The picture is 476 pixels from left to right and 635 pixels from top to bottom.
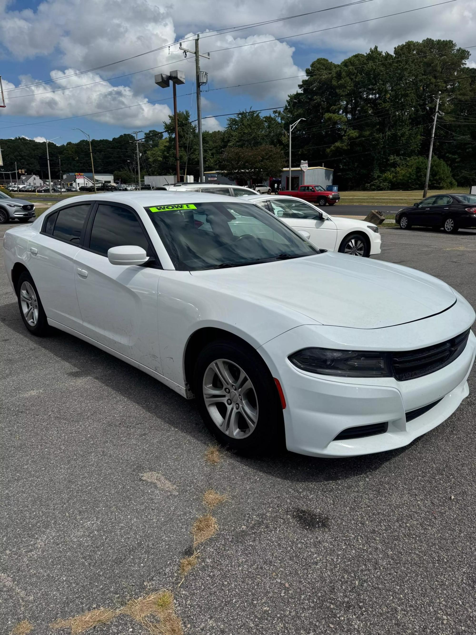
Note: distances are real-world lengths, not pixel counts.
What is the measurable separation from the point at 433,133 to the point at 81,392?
4297cm

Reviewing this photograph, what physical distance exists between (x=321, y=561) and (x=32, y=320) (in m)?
4.12

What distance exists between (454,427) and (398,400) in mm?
1111

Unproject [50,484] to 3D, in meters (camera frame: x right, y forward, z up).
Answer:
(-1.07, 2.62, -0.95)

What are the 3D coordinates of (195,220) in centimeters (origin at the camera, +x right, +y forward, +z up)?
(-33, 359, 75)

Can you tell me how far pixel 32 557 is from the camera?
208 centimetres

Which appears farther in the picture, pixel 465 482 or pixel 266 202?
pixel 266 202

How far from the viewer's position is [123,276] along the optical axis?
3494 millimetres

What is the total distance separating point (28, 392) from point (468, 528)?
10.7 feet

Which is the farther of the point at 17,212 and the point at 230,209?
the point at 17,212

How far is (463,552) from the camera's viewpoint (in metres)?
2.10

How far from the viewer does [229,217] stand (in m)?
3.82

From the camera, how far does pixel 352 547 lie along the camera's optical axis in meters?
2.14

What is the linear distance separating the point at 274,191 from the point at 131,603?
60.4 m

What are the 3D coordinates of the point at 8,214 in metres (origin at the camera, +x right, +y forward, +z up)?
(-10.00, 20.06, 4.49)

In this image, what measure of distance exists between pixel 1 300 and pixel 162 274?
4678 millimetres

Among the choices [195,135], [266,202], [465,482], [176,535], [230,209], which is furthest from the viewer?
[195,135]

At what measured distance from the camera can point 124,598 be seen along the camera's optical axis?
6.14 feet

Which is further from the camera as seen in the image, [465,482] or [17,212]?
[17,212]

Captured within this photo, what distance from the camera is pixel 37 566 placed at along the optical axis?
80.1 inches

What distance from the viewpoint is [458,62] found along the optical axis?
261 feet

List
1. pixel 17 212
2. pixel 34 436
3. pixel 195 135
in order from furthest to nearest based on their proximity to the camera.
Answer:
pixel 195 135, pixel 17 212, pixel 34 436

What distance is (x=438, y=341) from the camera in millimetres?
2549
